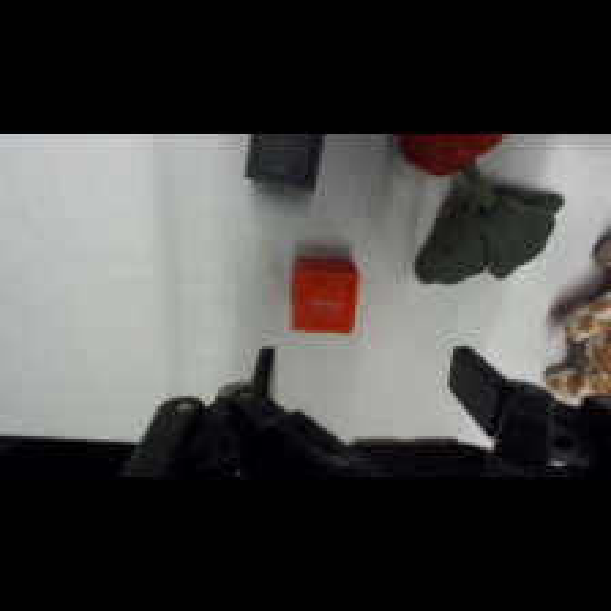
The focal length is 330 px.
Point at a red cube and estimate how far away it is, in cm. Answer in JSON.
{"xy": [325, 293], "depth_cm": 28.1}
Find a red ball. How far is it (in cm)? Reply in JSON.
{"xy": [448, 148], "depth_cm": 23.0}
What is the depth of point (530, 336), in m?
0.342
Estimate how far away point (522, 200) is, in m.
0.294
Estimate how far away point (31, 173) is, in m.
0.300
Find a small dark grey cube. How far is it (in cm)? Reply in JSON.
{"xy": [285, 159], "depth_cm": 24.9}
